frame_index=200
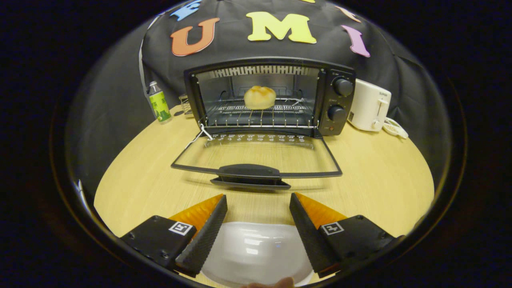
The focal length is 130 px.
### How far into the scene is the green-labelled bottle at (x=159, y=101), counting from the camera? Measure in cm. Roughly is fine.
34cm.

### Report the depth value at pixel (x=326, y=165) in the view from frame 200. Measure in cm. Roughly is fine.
22cm.

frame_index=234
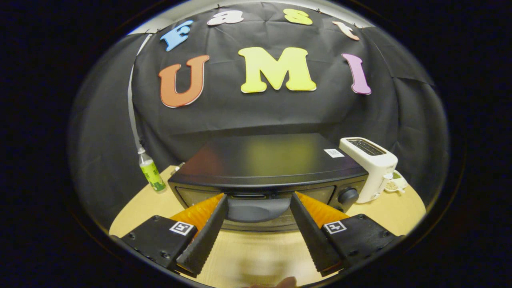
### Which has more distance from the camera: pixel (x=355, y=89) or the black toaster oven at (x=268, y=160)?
Pixel (x=355, y=89).

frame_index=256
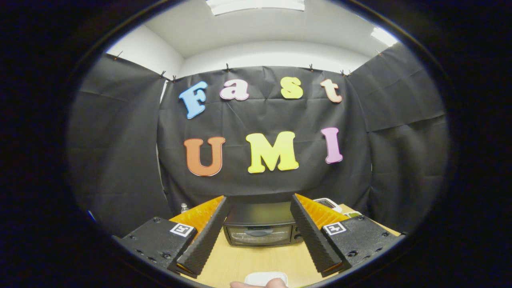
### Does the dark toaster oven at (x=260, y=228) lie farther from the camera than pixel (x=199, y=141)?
No.

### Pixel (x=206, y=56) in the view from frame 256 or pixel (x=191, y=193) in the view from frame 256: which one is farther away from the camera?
Pixel (x=206, y=56) in the view from frame 256.

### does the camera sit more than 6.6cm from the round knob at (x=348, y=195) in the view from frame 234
Yes.

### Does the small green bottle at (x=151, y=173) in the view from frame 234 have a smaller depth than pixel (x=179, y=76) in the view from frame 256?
Yes.

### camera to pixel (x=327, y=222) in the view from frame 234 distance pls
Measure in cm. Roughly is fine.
7cm.

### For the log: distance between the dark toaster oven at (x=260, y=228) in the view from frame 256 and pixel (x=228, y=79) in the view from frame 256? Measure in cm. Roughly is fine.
119cm.

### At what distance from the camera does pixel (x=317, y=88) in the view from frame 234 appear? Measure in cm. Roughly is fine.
50cm.

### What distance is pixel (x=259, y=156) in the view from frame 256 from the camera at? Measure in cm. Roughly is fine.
86cm.

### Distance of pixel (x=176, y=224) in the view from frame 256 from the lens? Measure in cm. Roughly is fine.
6cm.

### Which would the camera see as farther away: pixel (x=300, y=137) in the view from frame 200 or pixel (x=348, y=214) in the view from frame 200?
Pixel (x=300, y=137) in the view from frame 200.

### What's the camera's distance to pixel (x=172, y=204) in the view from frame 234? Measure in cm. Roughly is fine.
30cm.

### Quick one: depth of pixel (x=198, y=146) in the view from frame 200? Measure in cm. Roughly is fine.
27cm.

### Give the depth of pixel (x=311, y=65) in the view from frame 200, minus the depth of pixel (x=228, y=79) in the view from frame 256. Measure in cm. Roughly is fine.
-78cm.

